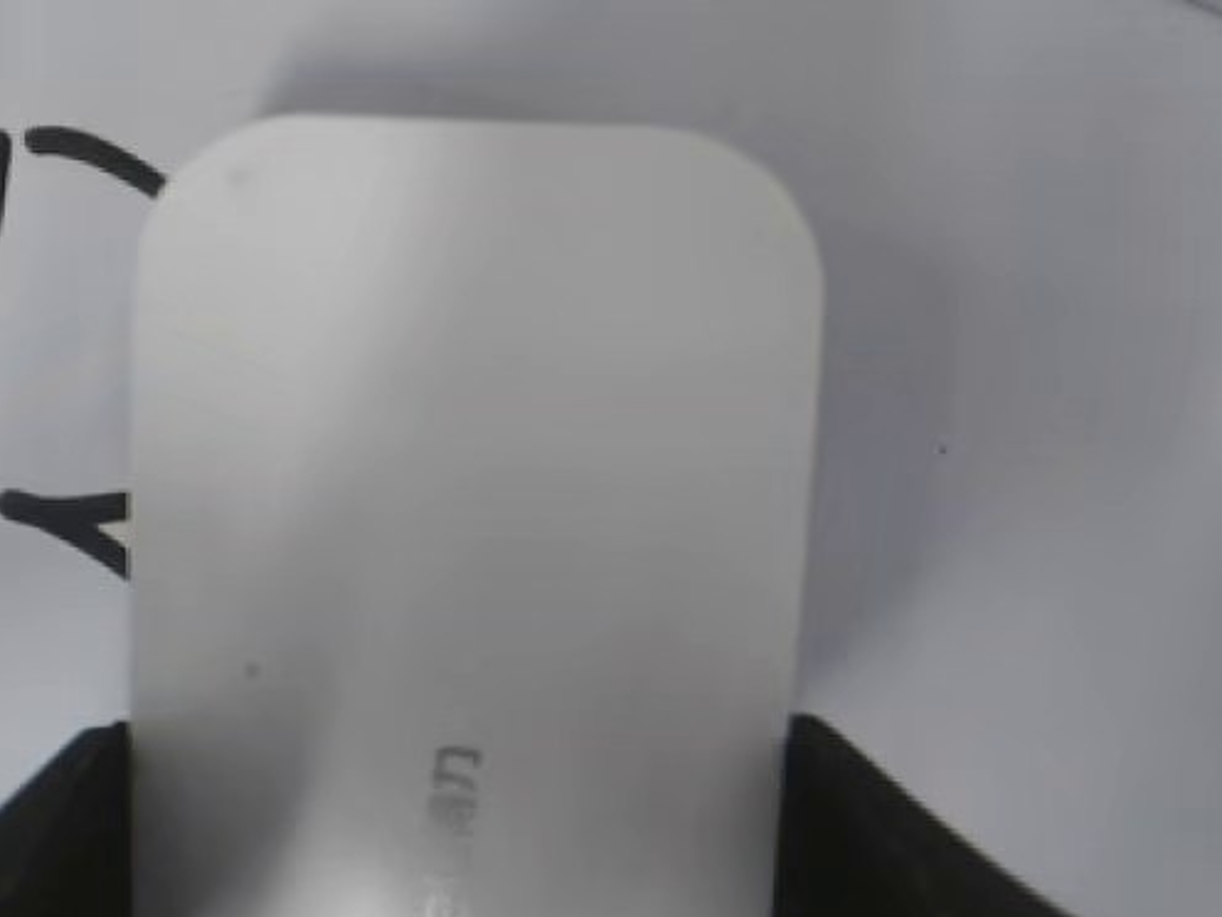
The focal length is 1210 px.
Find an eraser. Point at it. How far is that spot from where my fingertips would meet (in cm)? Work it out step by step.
Where the fingertips would meet: pixel (447, 800), depth ≈ 12.1 cm
Eraser: pixel (479, 595), depth ≈ 10.5 cm
Forward = object depth − fingertip depth = 10.5 − 12.1 = -1.6 cm
Right of the fingertips ≈ 0.3 cm
Down from the fingertips ≈ -2.1 cm
Total distance = √(forward² + right² + down²) = √((-1.6)² + 0.3² + (-2.1)²) = 2.7 cm
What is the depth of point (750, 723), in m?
0.106
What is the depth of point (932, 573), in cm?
14.9
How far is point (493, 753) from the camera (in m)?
0.106
